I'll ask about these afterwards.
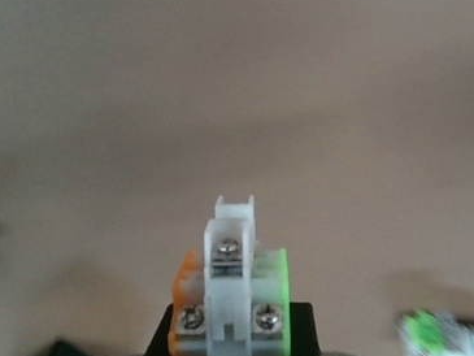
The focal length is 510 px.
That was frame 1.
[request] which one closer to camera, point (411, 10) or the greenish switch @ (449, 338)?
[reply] point (411, 10)
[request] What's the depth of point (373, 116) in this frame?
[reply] I'd estimate 0.277m.
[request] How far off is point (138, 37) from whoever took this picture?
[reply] I'd say 0.265m.
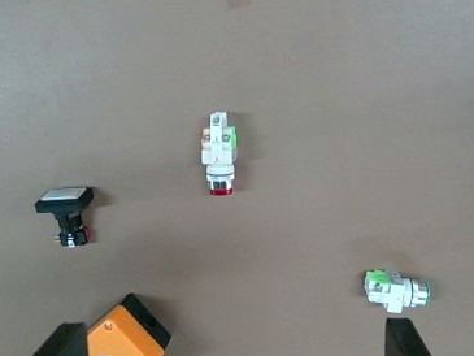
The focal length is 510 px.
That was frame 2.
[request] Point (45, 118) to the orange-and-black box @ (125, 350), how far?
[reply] I'd say 0.253m.
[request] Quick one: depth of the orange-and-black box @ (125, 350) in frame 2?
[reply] Estimated at 0.522m.
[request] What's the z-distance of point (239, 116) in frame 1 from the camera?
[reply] The depth is 0.285m.
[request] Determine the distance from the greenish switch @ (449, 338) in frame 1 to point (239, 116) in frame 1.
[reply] Roughly 0.208m.
